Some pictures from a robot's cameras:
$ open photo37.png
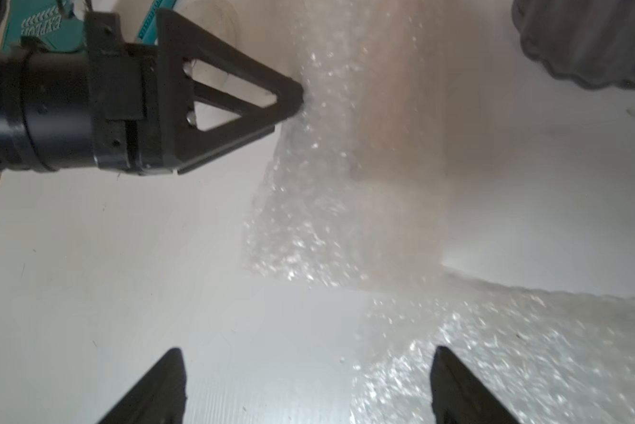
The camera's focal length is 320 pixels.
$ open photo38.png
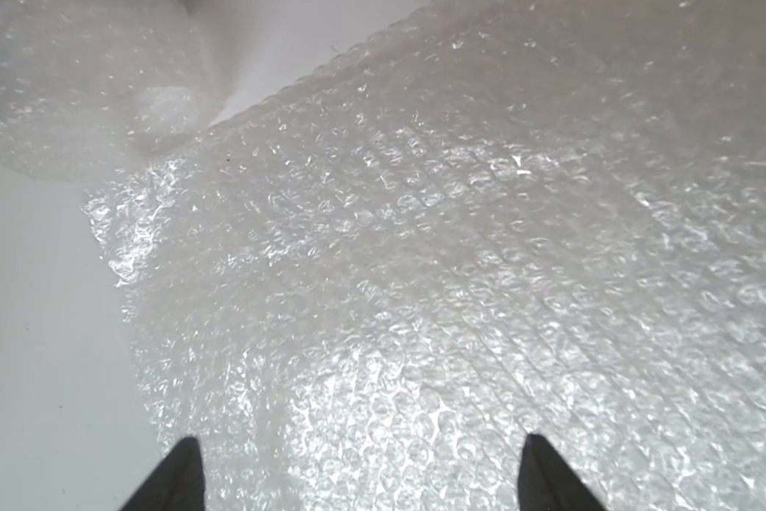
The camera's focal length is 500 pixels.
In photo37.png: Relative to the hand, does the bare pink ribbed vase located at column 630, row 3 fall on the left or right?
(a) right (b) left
a
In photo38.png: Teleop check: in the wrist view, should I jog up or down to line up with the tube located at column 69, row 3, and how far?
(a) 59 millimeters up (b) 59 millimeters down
a
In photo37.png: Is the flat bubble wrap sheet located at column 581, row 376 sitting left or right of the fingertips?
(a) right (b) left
a
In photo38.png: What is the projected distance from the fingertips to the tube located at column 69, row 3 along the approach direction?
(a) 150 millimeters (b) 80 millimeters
a
